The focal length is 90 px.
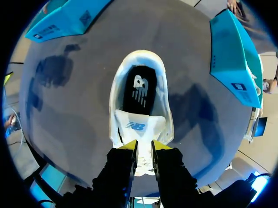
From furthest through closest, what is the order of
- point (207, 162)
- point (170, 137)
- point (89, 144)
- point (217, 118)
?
point (207, 162), point (217, 118), point (89, 144), point (170, 137)

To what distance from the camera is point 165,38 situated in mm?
193

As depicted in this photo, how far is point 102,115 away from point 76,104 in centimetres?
8.5

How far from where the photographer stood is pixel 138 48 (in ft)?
0.631

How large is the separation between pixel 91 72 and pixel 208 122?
38.7 cm

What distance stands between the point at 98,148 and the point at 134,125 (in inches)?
7.89

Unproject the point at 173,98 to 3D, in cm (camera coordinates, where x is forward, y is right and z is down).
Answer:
(22.6, 7.2, -2.2)

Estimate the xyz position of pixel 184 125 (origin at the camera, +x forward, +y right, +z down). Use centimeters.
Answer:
(24.5, 11.3, 5.5)

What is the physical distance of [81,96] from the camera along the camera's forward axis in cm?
19.5

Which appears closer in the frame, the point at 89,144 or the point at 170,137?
the point at 170,137

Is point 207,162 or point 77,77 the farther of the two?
point 207,162

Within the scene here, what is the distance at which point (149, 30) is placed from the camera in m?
0.184

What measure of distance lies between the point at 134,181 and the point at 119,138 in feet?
0.972

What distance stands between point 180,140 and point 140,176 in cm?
20.2

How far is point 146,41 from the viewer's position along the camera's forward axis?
0.626ft

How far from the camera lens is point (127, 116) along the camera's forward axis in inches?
4.26

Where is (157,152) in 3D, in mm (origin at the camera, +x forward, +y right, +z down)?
(82, 12, 45)

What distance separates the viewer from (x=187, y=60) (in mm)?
212

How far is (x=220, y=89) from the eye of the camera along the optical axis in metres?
0.243

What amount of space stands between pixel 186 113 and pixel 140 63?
197 millimetres

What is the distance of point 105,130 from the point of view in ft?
0.717

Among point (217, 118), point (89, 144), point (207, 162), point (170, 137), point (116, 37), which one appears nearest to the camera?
point (170, 137)

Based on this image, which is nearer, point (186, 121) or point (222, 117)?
point (186, 121)
